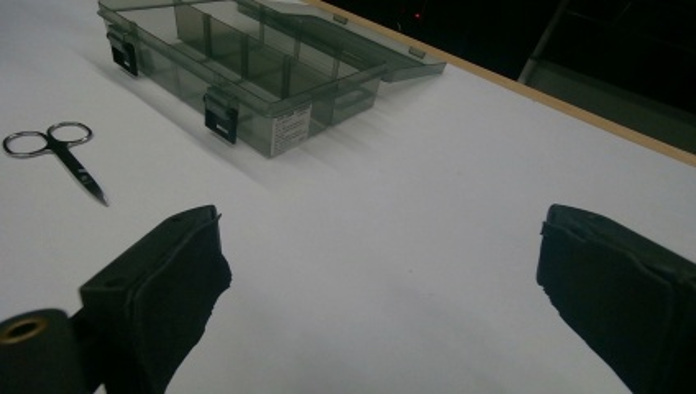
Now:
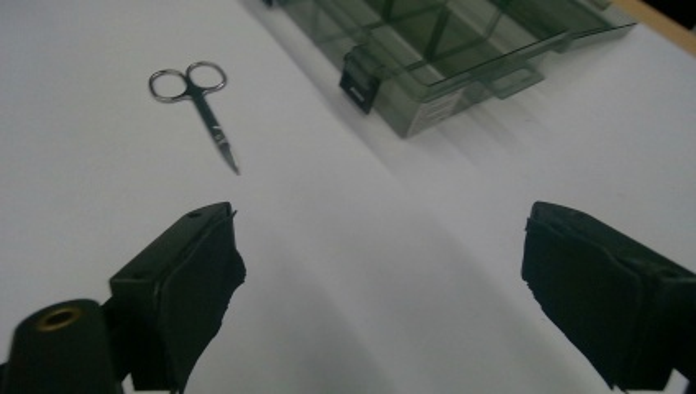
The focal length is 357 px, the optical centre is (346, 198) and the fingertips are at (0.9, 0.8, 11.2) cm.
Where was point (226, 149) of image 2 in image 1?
[93, 187]
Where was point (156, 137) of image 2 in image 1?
[11, 186]
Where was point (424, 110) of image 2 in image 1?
[279, 127]
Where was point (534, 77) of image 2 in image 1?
[367, 95]
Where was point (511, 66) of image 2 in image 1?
[345, 89]
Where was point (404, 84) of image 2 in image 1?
[254, 105]
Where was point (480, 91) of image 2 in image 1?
[329, 113]
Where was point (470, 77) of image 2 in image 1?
[311, 98]
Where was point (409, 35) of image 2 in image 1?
[267, 85]
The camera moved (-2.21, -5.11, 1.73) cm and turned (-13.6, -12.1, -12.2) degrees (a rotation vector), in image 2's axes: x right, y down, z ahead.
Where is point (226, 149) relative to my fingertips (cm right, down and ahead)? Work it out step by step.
Match in image 1: (93, 187)
Lens distortion: small
With the camera's turn undone = (93, 187) rotated by (13.6, 12.1, 12.2) degrees = (199, 63)
Disparity in y = 63 - 149 = -86 px
Pixels from centre = 63 - 198 = -135 px
Depth = (focal length * move down - pixels from centre * move ahead) / disparity = (357 * (-5.11) - (-135) * 1.73) / (-86) = (-1824.27 - (-233.55)) / (-86) = -1590.72 / (-86) = 18.5 cm
Right of the camera = (x - centre x) * depth / focal length = (226 - 346) * 18.5 / 357 = -6.2 cm
Down from the camera = (y - centre y) * depth / focal length = (149 - 198) * 18.5 / 357 = -2.5 cm
Offset = (right, down, depth) - fingertips = (-6.2, -2.5, 18.5) - (0.9, 0.8, 11.2) = (-7.1, -3.3, 7.3) cm
If I closed now, would that point be between the fingertips? no
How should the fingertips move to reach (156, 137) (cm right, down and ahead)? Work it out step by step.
Match in image 1: (11, 186)
Lens distortion: small
With the camera's turn undone = (11, 186) rotated by (13.6, 12.1, 12.2) degrees = (134, 50)
Disparity in y = 50 - 137 = -87 px
Pixels from centre = 50 - 198 = -148 px
Depth = (focal length * move down - pixels from centre * move ahead) / disparity = (357 * (-5.11) - (-148) * 1.73) / (-87) = (-1824.27 - (-256.04)) / (-87) = -1568.23 / (-87) = 18.0 cm
Right of the camera = (x - centre x) * depth / focal length = (156 - 346) * 18.0 / 357 = -9.6 cm
Down from the camera = (y - centre y) * depth / focal length = (137 - 198) * 18.0 / 357 = -3.1 cm
Offset = (right, down, depth) - fingertips = (-9.6, -3.1, 18.0) - (0.9, 0.8, 11.2) = (-10.5, -3.9, 6.8) cm
If I closed now, would that point be between the fingertips? no
